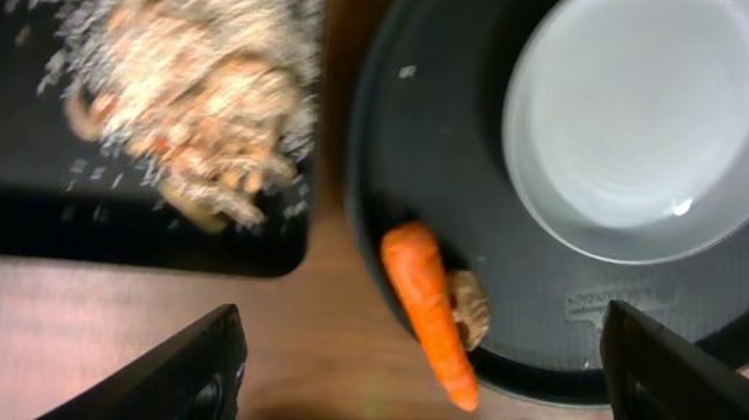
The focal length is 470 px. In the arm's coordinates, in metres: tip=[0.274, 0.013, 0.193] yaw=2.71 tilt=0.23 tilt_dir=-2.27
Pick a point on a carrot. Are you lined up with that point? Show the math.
Carrot: at (412, 257)
Going straight down, the gripper lands at: (406, 142)
Offset right in the picture ≈ 0.002 m
Offset up in the picture ≈ -0.063 m
Picture right, in the arm's axes = (cos(yaw), sin(yaw)) = (cos(2.71), sin(2.71)) = (-0.908, 0.418)
Picture up, in the arm's axes = (-sin(yaw), cos(yaw)) = (-0.418, -0.908)
Move = offset right * picture right + offset up * picture up = 0.002 * (-0.908, 0.418) + (-0.063) * (-0.418, -0.908) = (0.025, 0.058) m
Target = tip + move = (0.274, 0.013) + (0.025, 0.058) = (0.299, 0.071) m
Distance to move = sqrt(0.025^2 + 0.058^2) = 0.063 m
Lined up (within 0.02 m)? 0.063 >= 0.02, so no
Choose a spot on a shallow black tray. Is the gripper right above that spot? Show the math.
Shallow black tray: at (63, 205)
Going straight down, the gripper lands at: (406, 142)
Offset right in the picture ≈ -0.212 m
Offset up in the picture ≈ -0.039 m
Picture right, in the arm's axes = (cos(yaw), sin(yaw)) = (cos(2.71), sin(2.71)) = (-0.908, 0.418)
Picture up, in the arm's axes = (-sin(yaw), cos(yaw)) = (-0.418, -0.908)
Move = offset right * picture right + offset up * picture up = -0.212 * (-0.908, 0.418) + (-0.039) * (-0.418, -0.908) = (0.209, -0.053) m
Target = tip + move = (0.274, 0.013) + (0.209, -0.053) = (0.483, -0.040) m
Distance to move = sqrt(0.209^2 + (-0.053)^2) = 0.216 m
Lined up (within 0.02 m)? 0.216 >= 0.02, so no
